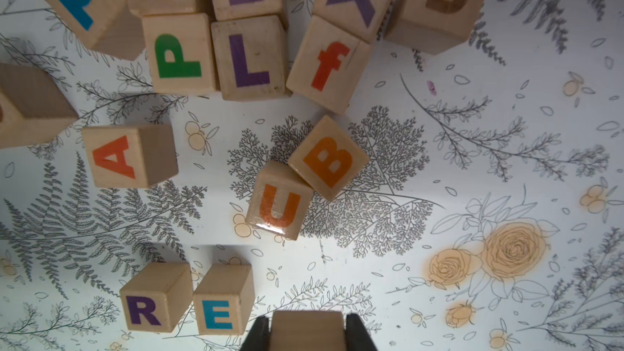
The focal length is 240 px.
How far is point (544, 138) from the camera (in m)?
0.138
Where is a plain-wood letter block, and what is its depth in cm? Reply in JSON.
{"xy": [131, 154], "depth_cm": 12.1}
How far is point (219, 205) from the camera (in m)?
0.159
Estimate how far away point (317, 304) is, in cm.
17.7
